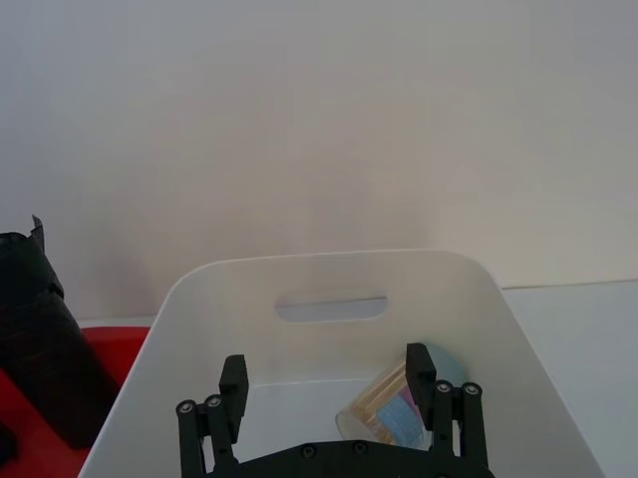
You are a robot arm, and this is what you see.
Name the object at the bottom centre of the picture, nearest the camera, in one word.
Gripper
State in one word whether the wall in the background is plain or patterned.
Plain
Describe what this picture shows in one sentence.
A black two-fingered gripper is held over a white bin with a cutout handle that has a clear container of thin wooden sticks inside, with red and black objects to the left.
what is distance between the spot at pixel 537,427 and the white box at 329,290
143 mm
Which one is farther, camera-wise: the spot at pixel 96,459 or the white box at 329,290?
the white box at 329,290
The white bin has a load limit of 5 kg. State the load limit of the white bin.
5 kg
